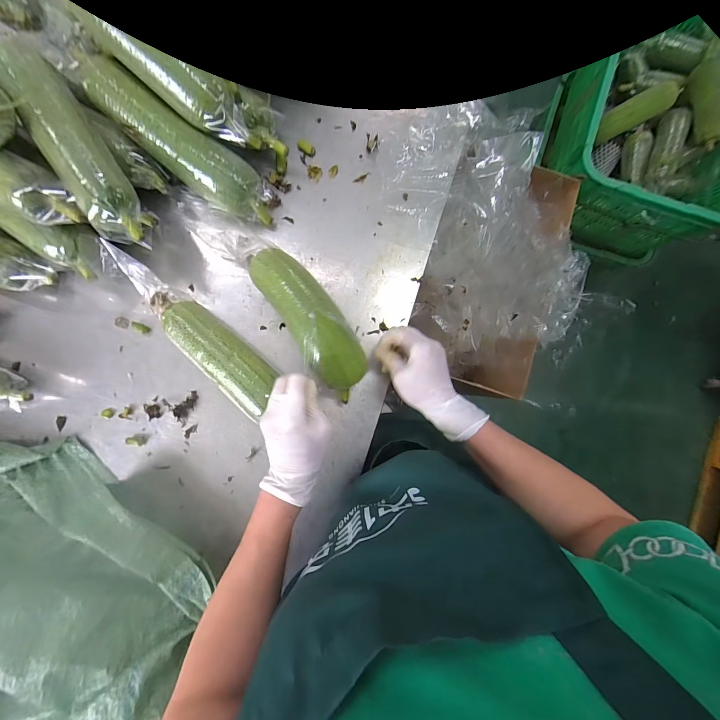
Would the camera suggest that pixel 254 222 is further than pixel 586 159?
No

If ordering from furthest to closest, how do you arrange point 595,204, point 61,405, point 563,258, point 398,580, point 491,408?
point 491,408, point 595,204, point 563,258, point 61,405, point 398,580

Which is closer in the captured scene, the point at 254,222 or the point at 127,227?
the point at 127,227

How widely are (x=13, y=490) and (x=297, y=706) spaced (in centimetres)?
47.9

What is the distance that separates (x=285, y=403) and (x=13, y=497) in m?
0.397

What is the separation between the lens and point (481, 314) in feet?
2.165

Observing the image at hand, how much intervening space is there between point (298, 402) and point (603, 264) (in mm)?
1103

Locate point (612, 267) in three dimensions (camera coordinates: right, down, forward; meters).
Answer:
(0.772, -0.281, 1.022)

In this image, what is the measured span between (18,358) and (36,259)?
0.146 meters

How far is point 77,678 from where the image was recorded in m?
0.364

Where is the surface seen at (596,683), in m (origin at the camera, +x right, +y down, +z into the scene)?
(0.108, 0.147, 0.152)

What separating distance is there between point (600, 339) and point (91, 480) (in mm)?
1477

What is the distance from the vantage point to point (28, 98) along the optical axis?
35.9 cm

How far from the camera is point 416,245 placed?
47.4 centimetres

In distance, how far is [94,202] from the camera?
36.3 cm

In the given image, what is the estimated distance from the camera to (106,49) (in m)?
0.361

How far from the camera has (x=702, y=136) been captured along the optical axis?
79.5cm

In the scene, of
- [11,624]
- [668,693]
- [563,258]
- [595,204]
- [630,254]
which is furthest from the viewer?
[630,254]

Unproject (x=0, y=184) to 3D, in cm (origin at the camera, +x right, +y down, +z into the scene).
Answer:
(-37.7, -18.5, 35.1)

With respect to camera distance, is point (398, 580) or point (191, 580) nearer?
point (398, 580)

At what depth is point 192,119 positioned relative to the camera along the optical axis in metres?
0.388

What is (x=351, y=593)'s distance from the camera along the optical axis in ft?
0.716

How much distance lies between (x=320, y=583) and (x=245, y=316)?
34.2 centimetres
